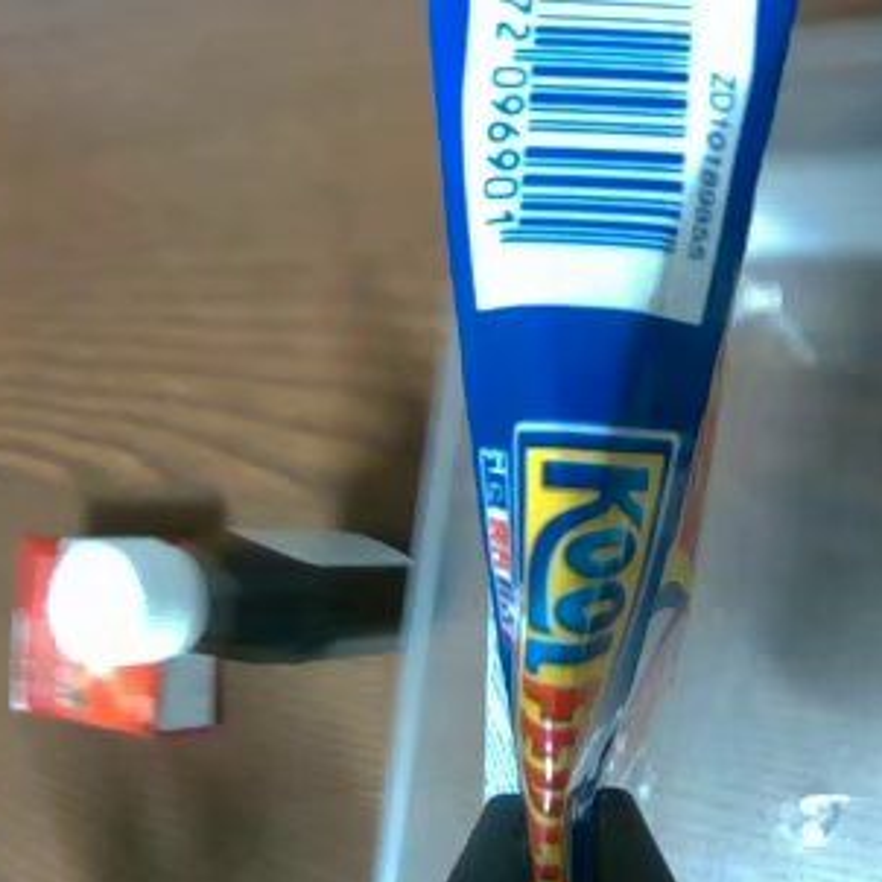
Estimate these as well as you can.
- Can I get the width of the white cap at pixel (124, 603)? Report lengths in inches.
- I'd estimate 1.5 inches.
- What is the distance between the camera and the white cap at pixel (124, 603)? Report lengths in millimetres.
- Maybe 220 millimetres.
